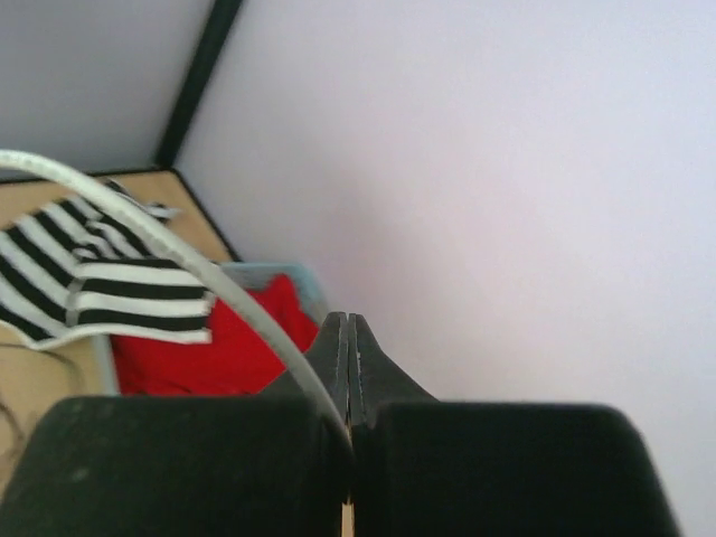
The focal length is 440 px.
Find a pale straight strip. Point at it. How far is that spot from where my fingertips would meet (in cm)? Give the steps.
Where the fingertips would meet: at (351, 322), depth: about 14.9 cm
Pale straight strip: at (87, 299), depth: about 43.4 cm
Ahead = object depth - fingertip depth = 43.4 - 14.9 = 28.5 cm
Right of the fingertips: about -28.0 cm
Down from the fingertips: about 1.3 cm
Straight-line distance = sqrt(ahead^2 + right^2 + down^2) = sqrt(28.5^2 + (-28.0)^2 + 1.3^2) = 40.0 cm
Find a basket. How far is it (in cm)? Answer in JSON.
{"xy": [254, 276], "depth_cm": 61.9}
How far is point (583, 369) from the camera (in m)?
0.464
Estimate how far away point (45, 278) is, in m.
0.501
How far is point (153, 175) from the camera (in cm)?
69.0
